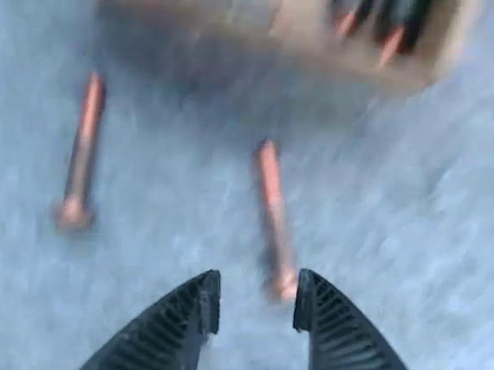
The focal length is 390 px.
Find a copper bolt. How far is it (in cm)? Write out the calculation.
Pixel: (74, 216)
Opposite edges: (71, 229), (103, 96)
Size in pixels = sqrt((103 - 71)^2 + (229 - 96)^2) = 137 px
Real size ≈ 6.5 cm
Depth = focal length * real size / size in pixels = 390 * 6.5 / 137 = 18.5 cm
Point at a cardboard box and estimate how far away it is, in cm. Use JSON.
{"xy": [239, 21], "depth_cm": 18.1}
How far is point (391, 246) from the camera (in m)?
0.185
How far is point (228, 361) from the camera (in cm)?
19.9
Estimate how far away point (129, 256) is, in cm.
19.7
